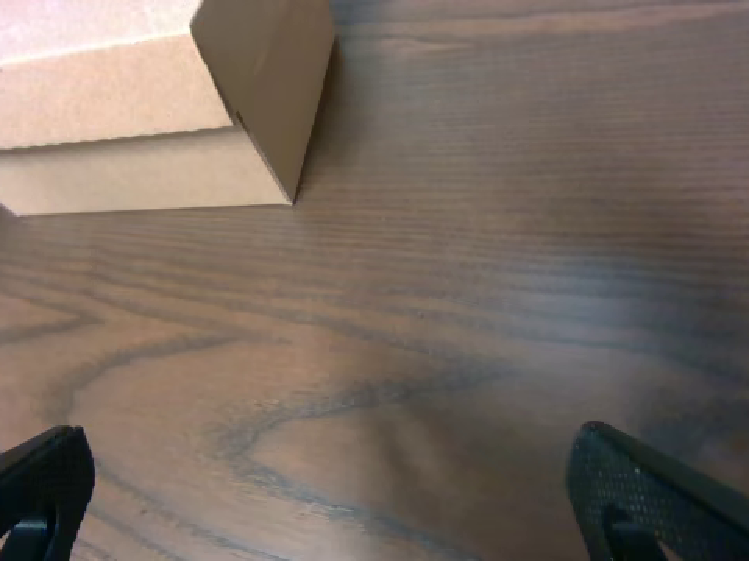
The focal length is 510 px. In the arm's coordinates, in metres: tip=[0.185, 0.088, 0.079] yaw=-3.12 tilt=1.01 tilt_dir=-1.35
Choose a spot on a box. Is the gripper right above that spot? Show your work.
Box: pixel (95, 103)
Spot straight below the gripper: (408, 519)
Gap right in the image ≈ -0.098 m
Gap up in the image ≈ 0.143 m
Image right, in the arm's axes = (cos(yaw), sin(yaw)) = (cos(-3.12), sin(-3.12)) = (-1.000, -0.022)
Image up, in the arm's axes = (-sin(yaw), cos(yaw)) = (0.022, -1.000)
Move = gap right × image right + gap up × image up = -0.098 × (-1.000, -0.022) + 0.143 × (0.022, -1.000) = (0.101, -0.141) m
New position = tip + move = (0.185, 0.088) + (0.101, -0.141) = (0.286, -0.053) m
Length of the move = √(0.101² + (-0.141)²) = 0.173 m
Lined up (within 0.02 m)? 0.173 ≥ 0.02, so no
